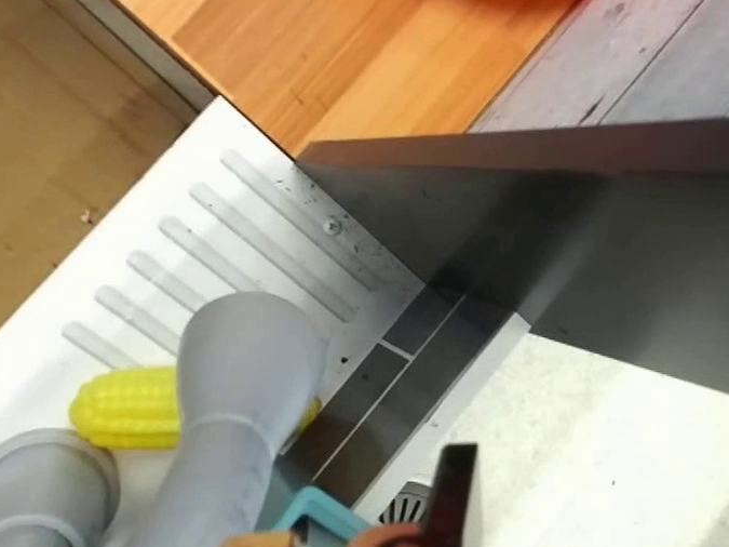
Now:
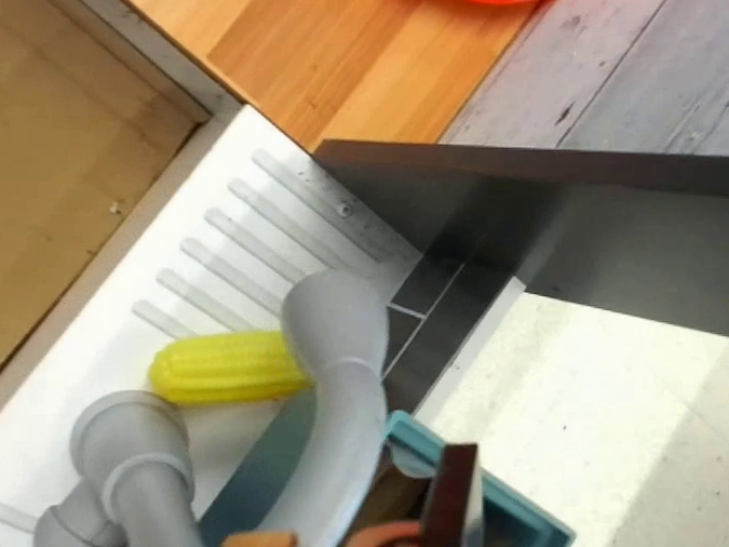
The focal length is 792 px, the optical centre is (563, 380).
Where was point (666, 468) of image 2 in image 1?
[724, 534]
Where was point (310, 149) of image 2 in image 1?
[293, 153]
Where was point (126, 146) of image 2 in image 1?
[104, 148]
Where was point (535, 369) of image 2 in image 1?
[584, 418]
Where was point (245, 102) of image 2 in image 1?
[217, 93]
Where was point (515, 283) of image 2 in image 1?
[516, 321]
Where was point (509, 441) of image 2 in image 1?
[551, 492]
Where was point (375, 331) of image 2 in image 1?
[290, 377]
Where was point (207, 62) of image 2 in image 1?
[173, 44]
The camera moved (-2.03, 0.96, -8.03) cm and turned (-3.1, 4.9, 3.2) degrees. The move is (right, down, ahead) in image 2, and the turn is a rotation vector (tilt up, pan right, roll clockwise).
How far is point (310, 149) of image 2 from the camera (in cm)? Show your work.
Same point in image 1: (293, 153)
Lens distortion: small
With the camera's turn undone = (293, 153) rotated by (3.1, -4.9, -3.2) degrees = (195, 115)
Shift in x = 195 - 310 = -115 px
Pixels from centre = 195 - 563 = -368 px
Depth = (focal length * move right - pixels from centre * move ahead) / shift = (792 * (-2.03) - (-368) * (-8.03)) / (-115) = (-1607.76 - 2955.04) / (-115) = -4562.8 / (-115) = 39.7 cm
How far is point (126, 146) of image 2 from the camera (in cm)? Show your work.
Same point in image 1: (104, 148)
Lens distortion: small
With the camera's turn undone = (104, 148) rotated by (3.1, -4.9, -3.2) degrees = (-15, 116)
Shift in x = -15 - 126 = -141 px
Pixels from centre = -15 - 563 = -578 px
Depth = (focal length * move right - pixels from centre * move ahead) / shift = (792 * (-2.03) - (-578) * (-8.03)) / (-141) = (-1607.76 - 4641.34) / (-141) = -6249.1 / (-141) = 44.3 cm
